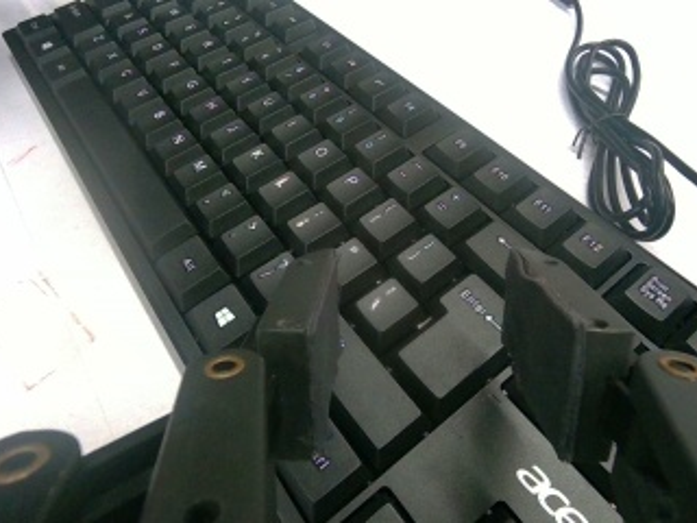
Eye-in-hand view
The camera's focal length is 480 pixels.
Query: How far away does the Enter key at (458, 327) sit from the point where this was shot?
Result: 5.0 in
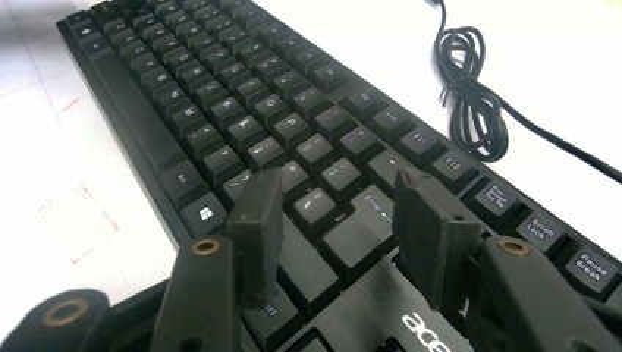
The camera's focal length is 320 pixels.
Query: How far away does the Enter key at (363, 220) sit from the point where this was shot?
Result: 5.1 in
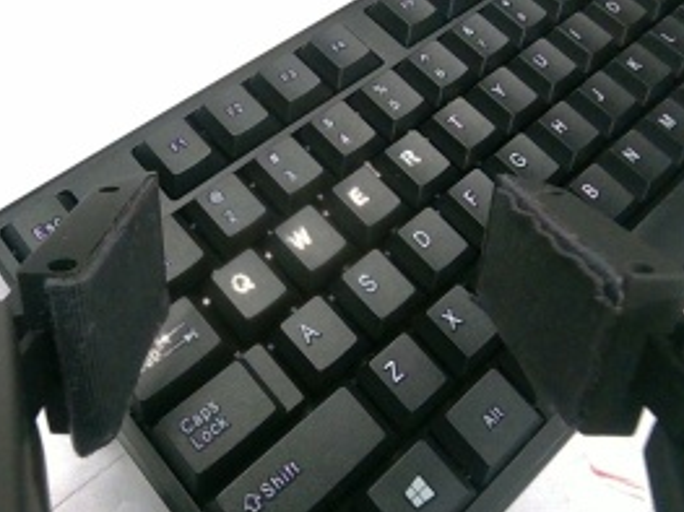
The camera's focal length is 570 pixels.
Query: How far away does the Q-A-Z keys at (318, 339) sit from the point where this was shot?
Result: 4.9 in
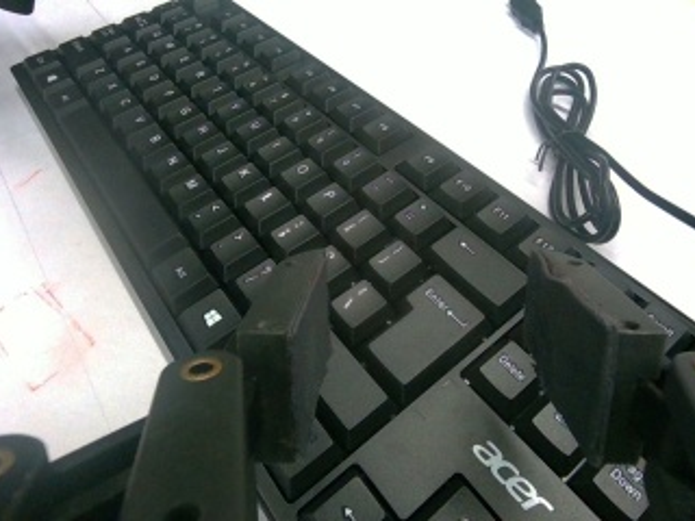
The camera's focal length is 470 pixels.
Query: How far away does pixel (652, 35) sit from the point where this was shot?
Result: 10.5 in
